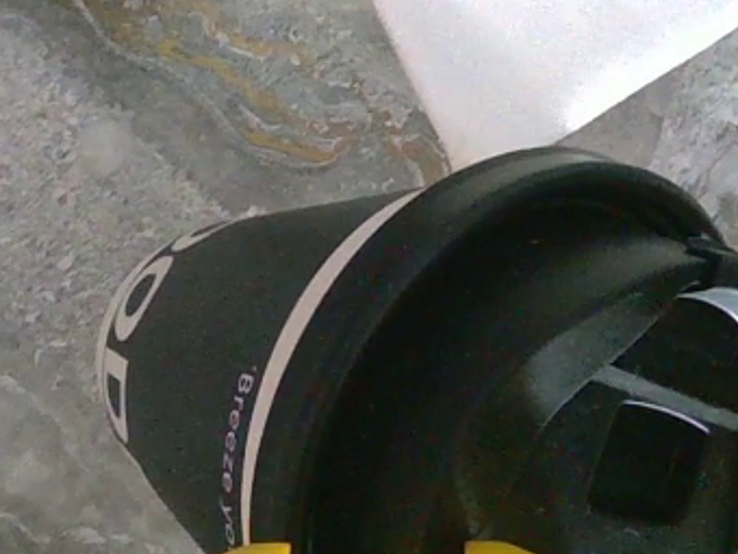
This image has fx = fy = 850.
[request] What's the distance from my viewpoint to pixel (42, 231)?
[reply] 0.181 meters
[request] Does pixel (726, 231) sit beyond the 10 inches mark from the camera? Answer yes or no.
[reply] yes
